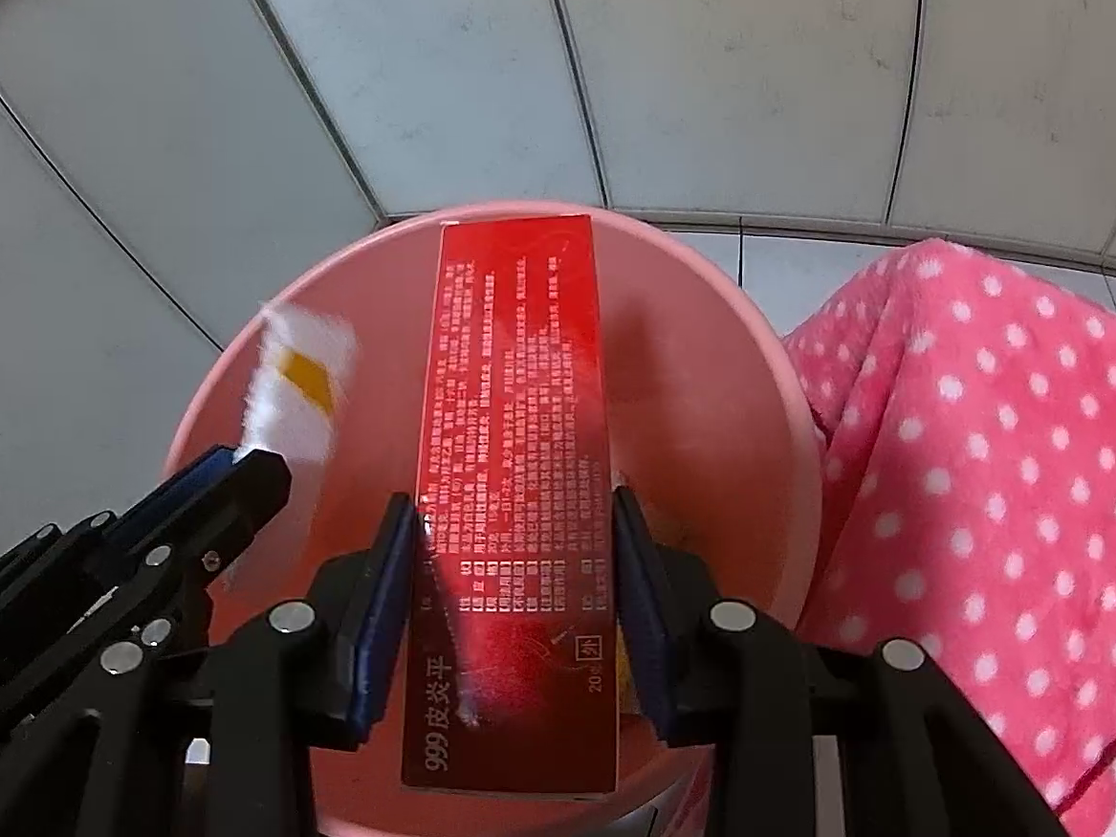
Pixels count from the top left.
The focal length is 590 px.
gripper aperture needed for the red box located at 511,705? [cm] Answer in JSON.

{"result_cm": 3.8}

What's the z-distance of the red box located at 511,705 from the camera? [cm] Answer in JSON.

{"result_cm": 9.5}

